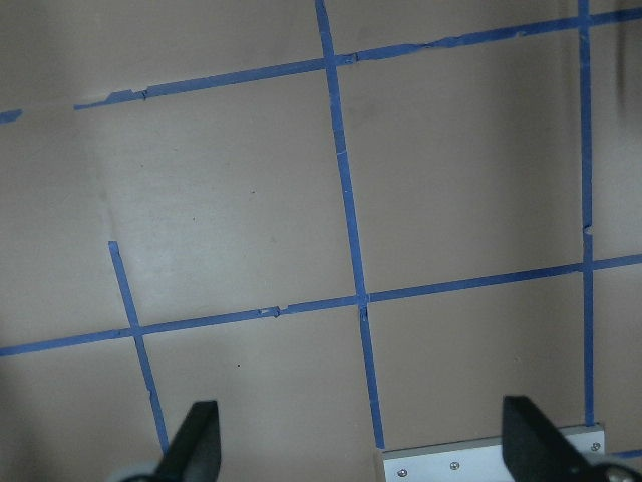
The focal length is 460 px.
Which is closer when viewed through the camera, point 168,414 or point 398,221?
point 398,221

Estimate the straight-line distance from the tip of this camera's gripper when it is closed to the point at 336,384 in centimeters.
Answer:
37.3

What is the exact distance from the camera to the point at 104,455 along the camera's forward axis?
541 millimetres

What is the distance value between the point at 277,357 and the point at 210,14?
1.155 feet

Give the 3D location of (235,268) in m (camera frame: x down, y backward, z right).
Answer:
(0.032, -0.486, -0.096)

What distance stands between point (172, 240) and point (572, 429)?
49.5cm

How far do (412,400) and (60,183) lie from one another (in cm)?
43.9

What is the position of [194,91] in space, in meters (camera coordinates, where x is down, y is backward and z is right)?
(-0.139, -0.443, -0.127)

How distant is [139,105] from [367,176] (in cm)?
23.1

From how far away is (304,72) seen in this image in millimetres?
439

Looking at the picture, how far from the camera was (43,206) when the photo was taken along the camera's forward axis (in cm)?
46.9

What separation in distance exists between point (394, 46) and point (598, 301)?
1.119 feet

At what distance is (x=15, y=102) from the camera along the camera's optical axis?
44.5cm

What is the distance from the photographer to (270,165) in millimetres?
459

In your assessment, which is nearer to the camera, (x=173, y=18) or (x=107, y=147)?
(x=173, y=18)

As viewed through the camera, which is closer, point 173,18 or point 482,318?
point 173,18

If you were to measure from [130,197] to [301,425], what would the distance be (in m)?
0.313

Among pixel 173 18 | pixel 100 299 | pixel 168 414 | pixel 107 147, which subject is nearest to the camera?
pixel 173 18

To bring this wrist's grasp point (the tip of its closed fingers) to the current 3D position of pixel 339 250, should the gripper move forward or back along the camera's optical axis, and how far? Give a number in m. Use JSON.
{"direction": "forward", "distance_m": 0.321}

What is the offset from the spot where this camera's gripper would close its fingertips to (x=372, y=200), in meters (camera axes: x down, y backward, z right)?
(-0.098, -0.309, 0.036)

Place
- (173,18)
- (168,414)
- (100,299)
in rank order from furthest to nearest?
(168,414) → (100,299) → (173,18)

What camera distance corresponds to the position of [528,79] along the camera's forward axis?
1.446ft

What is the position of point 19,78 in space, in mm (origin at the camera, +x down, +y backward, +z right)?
(-152, -439, -293)

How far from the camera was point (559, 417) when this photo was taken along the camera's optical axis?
52.9 cm

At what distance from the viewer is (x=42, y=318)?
0.499 m

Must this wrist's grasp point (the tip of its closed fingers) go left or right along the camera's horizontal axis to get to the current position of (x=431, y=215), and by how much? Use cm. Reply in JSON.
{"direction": "right", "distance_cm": 9.6}

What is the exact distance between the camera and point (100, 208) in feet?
1.541
